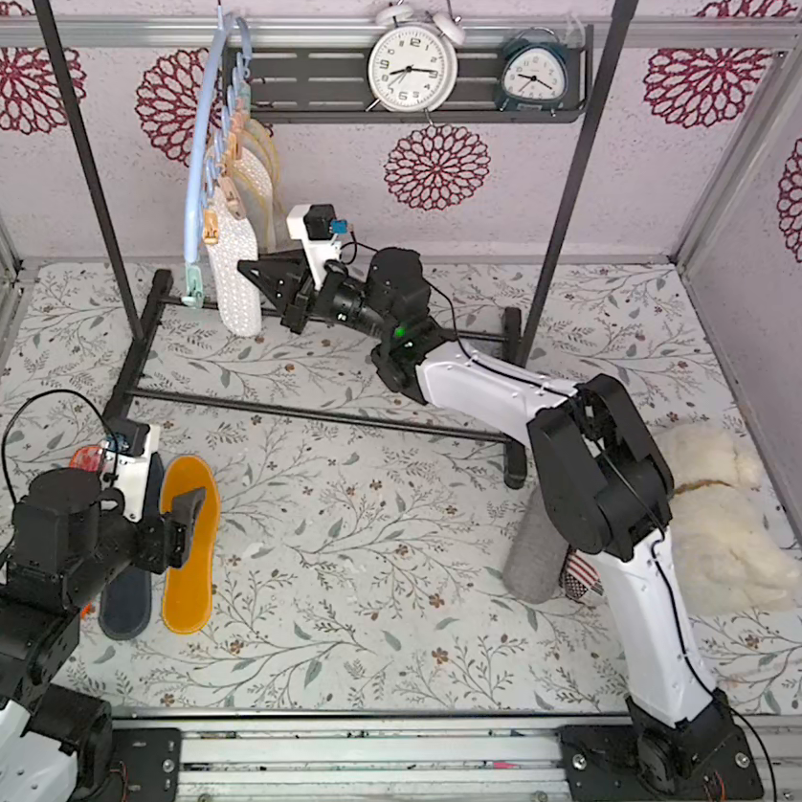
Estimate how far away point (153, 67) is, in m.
0.999
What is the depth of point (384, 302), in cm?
76.2
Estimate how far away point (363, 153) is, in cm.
112.5
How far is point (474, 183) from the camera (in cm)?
117.3
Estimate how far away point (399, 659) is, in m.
0.827
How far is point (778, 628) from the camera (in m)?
0.847
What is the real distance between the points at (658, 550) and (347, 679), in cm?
39.0
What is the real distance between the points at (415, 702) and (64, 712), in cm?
37.8
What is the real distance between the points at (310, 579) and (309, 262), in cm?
39.9
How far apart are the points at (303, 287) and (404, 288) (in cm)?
12.2
